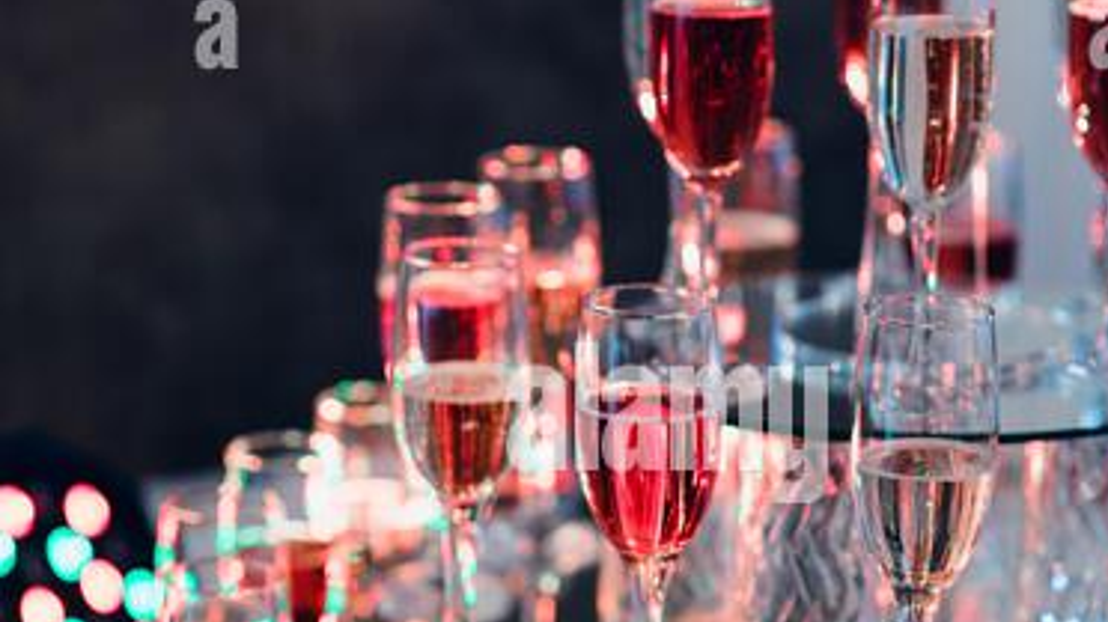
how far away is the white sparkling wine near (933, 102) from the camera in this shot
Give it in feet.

5.1

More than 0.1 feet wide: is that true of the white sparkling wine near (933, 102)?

Yes.

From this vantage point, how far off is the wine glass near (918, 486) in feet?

4.8

